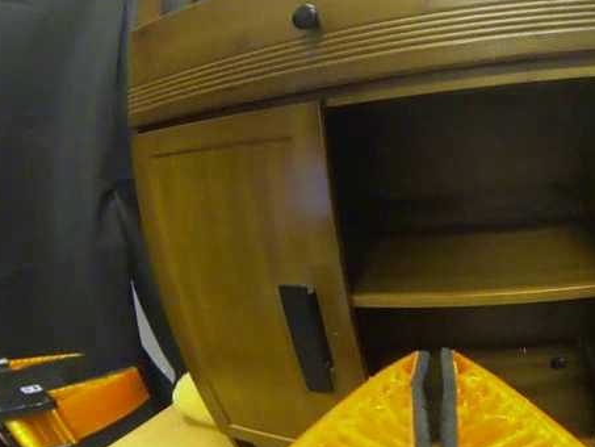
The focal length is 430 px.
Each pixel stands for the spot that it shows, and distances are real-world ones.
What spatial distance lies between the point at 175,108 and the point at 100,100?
0.634 m

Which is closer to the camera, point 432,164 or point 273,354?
point 273,354

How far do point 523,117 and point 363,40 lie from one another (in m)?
0.387

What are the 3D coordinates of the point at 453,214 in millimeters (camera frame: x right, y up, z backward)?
(262, 14, -676)

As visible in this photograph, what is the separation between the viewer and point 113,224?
1.003 metres

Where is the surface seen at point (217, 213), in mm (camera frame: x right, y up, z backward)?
(-89, 10, -461)

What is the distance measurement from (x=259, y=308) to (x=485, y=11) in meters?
0.410

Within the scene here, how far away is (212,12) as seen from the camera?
0.414 metres

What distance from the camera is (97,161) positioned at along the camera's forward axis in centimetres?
95.2

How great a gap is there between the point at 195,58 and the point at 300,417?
499 mm

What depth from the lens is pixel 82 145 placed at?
91.4cm

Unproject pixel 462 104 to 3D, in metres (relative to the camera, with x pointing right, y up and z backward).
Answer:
(0.264, 0.221, -0.623)

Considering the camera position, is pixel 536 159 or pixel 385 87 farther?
pixel 536 159

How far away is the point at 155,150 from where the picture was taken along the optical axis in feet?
1.579

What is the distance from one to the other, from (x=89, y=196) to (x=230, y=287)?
648 millimetres

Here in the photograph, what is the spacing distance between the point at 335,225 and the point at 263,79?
17.7cm

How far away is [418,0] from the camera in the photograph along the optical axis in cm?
31.1

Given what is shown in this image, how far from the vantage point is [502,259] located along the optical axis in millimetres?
448

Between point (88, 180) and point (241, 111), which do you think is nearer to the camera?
point (241, 111)

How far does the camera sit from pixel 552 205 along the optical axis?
0.593 meters

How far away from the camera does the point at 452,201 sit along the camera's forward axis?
2.207 feet

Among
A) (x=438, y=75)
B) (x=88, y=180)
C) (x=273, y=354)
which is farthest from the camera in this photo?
(x=88, y=180)

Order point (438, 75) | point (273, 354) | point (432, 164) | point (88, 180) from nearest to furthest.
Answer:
point (438, 75)
point (273, 354)
point (432, 164)
point (88, 180)
